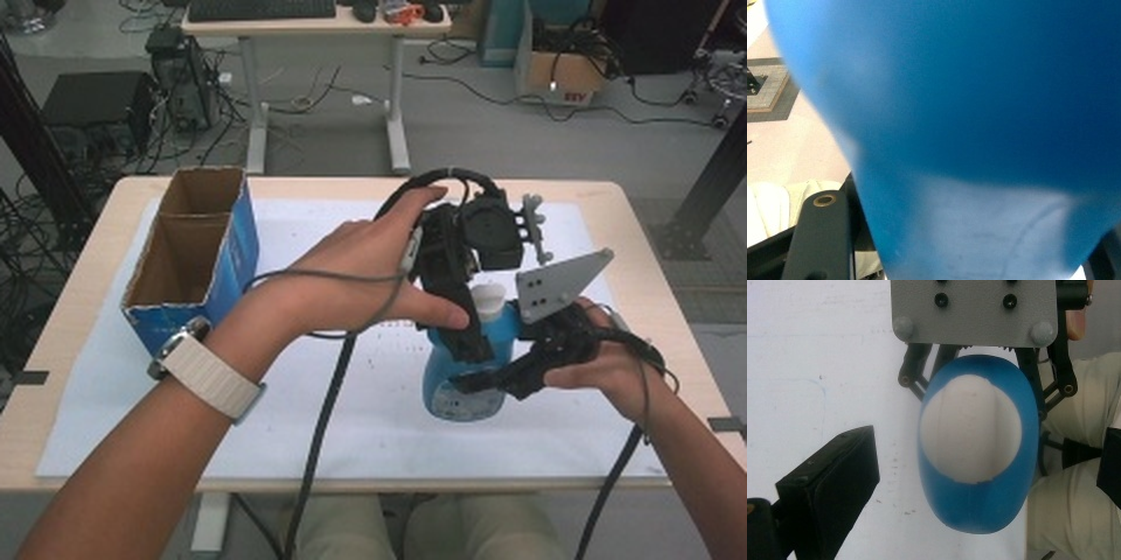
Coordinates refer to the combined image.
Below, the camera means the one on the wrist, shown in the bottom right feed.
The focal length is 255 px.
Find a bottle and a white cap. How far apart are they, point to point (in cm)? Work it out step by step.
Bottle: at (978, 510), depth: about 9.8 cm
White cap: at (972, 434), depth: about 8.0 cm
Offset across the image: about 3.0 cm
Depth offset = 9.8 - 8.0 = 1.8 cm
Total distance = sqrt(offset across the image^2 + depth offset^2) = sqrt(3.0^2 + 1.8^2) = 3.5 cm
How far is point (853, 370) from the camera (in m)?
0.389
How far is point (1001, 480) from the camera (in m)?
0.092
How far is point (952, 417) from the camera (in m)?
0.081
